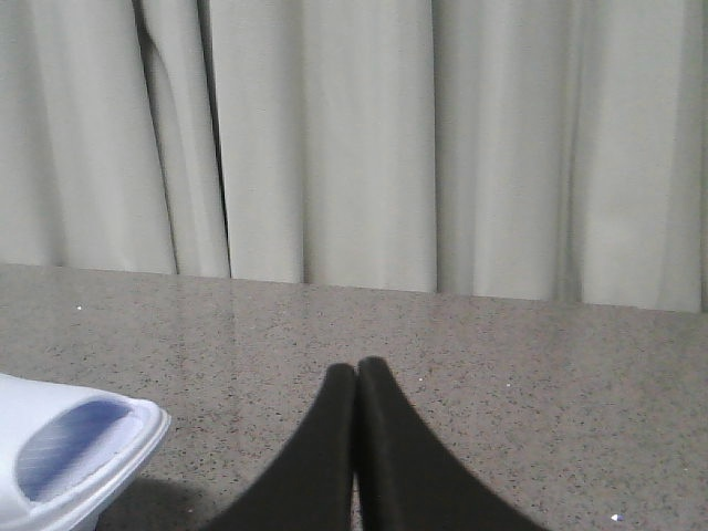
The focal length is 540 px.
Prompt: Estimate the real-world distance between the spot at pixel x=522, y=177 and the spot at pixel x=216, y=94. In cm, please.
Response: My estimate is 36.2 cm.

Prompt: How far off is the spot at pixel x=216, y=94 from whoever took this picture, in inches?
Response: Its depth is about 24.8 in.

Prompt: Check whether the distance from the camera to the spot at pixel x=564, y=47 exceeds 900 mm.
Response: no

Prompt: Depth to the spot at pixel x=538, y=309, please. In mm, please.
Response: 605 mm from the camera.

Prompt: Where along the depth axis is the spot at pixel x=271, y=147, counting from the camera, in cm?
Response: Depth: 63.2 cm.

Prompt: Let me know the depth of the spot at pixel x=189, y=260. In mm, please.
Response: Looks like 709 mm.

